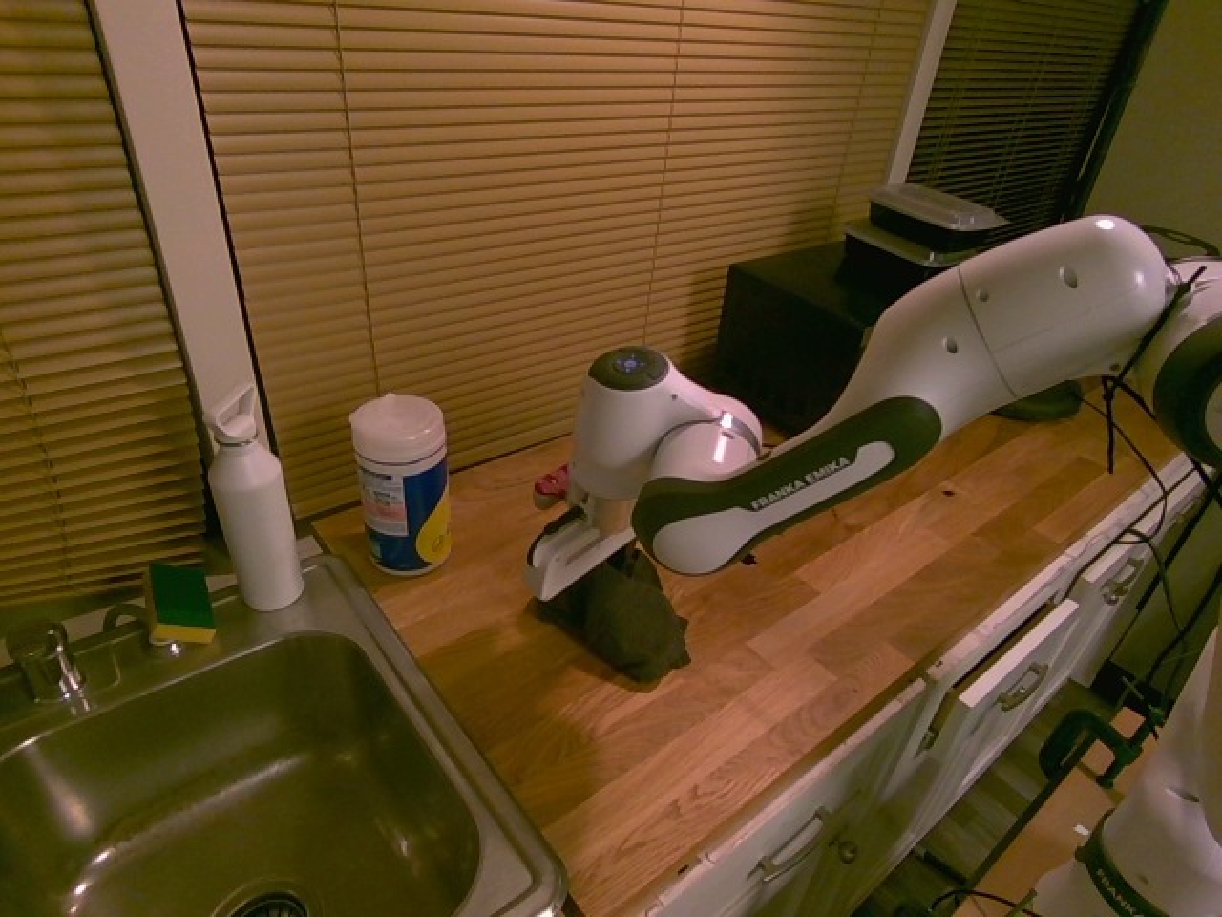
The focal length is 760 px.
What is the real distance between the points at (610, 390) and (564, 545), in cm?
17.4
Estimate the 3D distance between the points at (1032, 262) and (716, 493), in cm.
27.0
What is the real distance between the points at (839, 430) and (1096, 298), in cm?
18.0
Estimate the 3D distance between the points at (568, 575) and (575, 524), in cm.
6.0
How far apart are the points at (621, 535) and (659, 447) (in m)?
0.153
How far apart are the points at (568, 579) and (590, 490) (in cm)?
11.4
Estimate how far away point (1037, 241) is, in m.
0.520
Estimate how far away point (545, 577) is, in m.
0.758
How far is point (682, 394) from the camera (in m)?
0.671
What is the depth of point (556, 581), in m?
0.774
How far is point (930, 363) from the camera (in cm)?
53.9
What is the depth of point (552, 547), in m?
0.745
